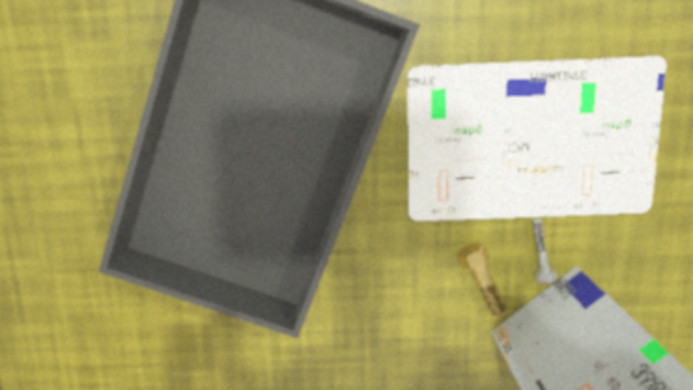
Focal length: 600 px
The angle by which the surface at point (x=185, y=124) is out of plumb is 90°.
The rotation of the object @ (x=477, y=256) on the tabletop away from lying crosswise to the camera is 64°.
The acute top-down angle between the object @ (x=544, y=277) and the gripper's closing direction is 77°.
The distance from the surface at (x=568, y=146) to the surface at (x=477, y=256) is 2.0 inches.
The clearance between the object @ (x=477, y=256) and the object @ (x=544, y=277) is 0.5 inches.
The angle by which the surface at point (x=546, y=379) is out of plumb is 0°.
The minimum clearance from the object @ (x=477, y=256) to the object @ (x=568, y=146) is 0.4 inches.
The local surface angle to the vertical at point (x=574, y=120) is 90°.
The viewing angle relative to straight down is 14°.
